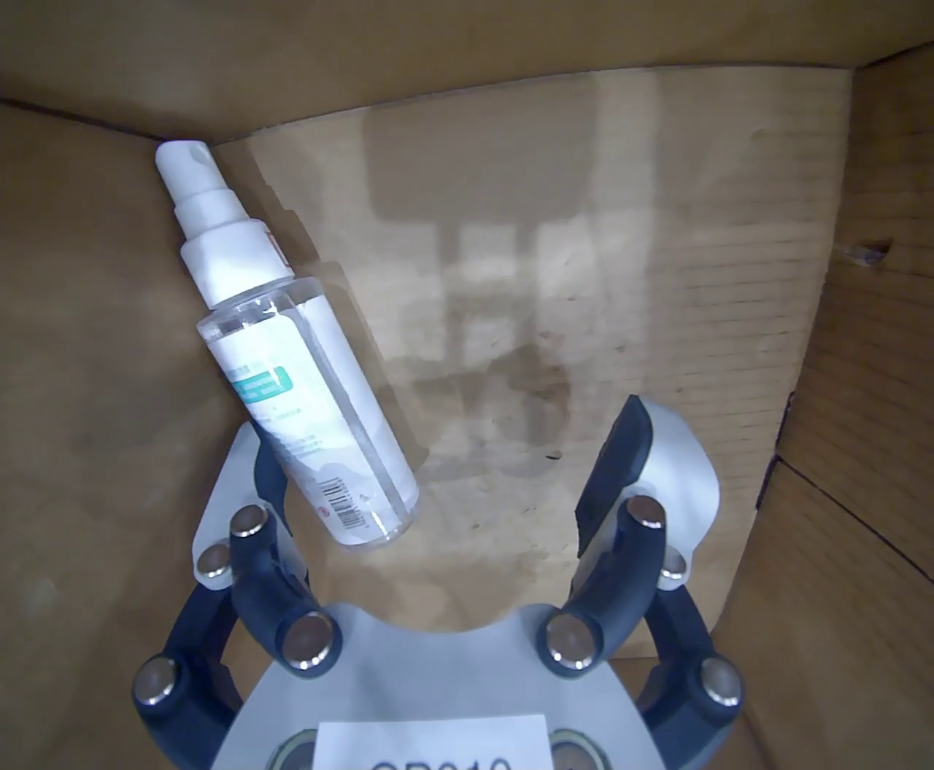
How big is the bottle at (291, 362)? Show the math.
True size ≈ 15.0 cm
Edge pixels: (161, 144), (396, 536)
Apparent size = √((396 - 161)² + (536 - 144)²) = 457 px
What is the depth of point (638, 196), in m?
0.116
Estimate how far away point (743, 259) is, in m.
0.121
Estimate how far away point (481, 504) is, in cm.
17.0
